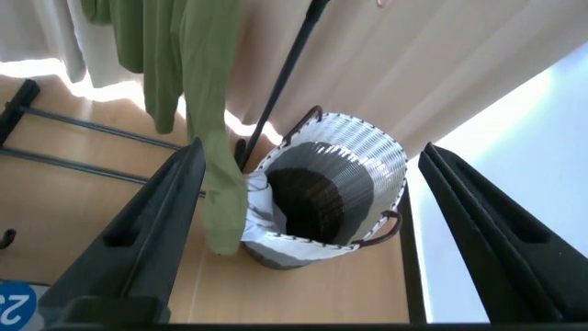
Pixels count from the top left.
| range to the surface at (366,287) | 110.6cm |
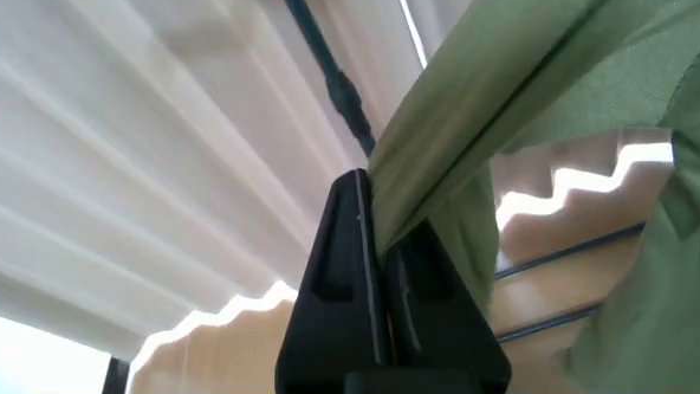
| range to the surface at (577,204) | 110.5cm |
